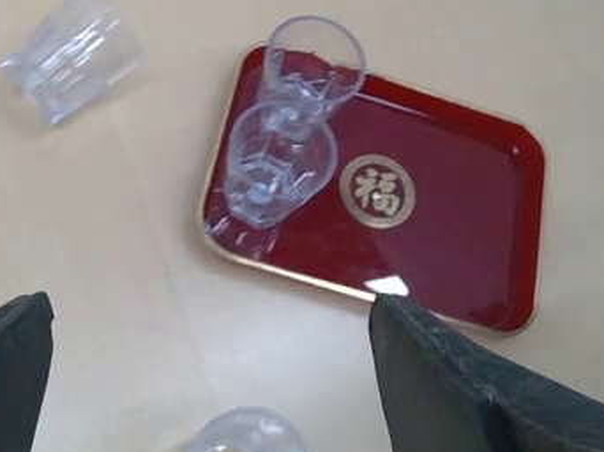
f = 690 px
> The gold emblem: how wide?
55 millimetres
